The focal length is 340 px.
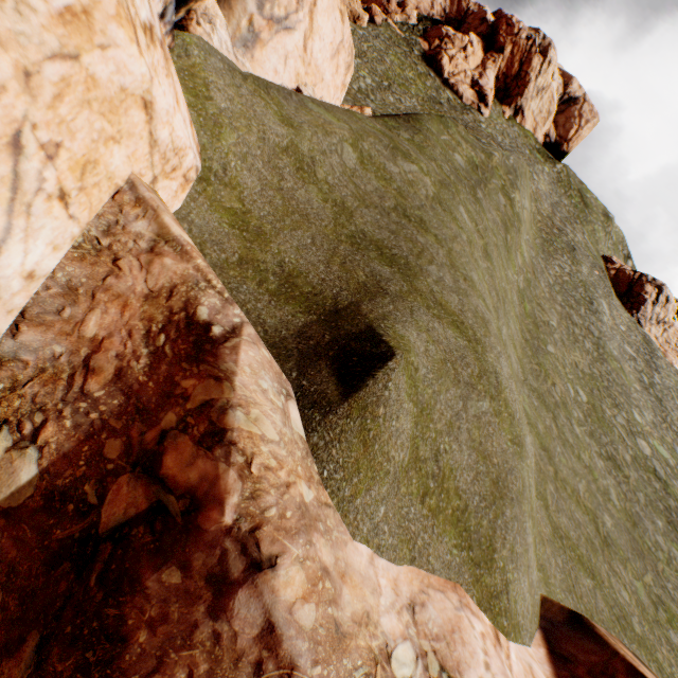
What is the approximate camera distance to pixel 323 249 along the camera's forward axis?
31.9 feet

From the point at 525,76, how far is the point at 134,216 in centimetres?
6867

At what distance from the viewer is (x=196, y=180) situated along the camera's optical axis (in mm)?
8398

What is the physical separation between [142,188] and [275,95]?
8.44 metres

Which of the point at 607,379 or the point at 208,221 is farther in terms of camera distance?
the point at 607,379

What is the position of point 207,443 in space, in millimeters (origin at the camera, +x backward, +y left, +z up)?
(-4359, 1696, -1342)

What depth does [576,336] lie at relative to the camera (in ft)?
88.6

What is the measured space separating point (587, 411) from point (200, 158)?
2443 cm

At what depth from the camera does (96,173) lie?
17.3ft

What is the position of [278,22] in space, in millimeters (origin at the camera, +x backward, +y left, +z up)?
(-13164, 2365, 12280)

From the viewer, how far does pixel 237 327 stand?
588 cm

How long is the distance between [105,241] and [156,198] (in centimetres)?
132

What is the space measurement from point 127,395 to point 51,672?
295 centimetres

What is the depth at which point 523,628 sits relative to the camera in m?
7.74

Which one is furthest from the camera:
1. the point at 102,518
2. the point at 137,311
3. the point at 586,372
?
the point at 586,372

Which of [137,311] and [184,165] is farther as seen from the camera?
[184,165]

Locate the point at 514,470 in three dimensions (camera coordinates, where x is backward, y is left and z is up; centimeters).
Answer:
(-914, -473, -356)

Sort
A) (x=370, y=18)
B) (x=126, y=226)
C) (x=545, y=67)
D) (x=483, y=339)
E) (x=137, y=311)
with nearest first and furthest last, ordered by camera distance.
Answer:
(x=137, y=311), (x=126, y=226), (x=483, y=339), (x=370, y=18), (x=545, y=67)

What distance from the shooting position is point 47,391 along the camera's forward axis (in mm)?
4660

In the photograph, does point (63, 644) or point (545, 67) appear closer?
point (63, 644)

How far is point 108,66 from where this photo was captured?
474 centimetres

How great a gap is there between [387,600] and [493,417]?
569cm

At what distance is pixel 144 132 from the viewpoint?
19.6ft
